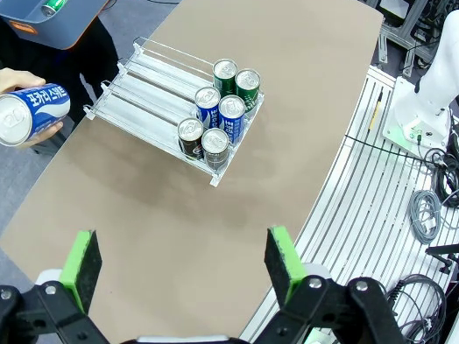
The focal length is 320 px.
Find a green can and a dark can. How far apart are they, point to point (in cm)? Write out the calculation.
Green can: at (247, 79), depth ≈ 62.0 cm
Dark can: at (191, 129), depth ≈ 61.0 cm
Difference across the image ≈ 15.2 cm
Depth difference = 62.0 - 61.0 = 1.0 cm
Total distance = sqrt(difference across the image^2 + depth difference^2) = sqrt(15.2^2 + 1.0^2) = 15.2 cm
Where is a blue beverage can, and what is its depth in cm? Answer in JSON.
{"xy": [208, 96], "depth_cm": 61.5}
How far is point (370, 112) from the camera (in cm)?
85.5
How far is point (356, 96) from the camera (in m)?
0.732
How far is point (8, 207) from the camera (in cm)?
165.5
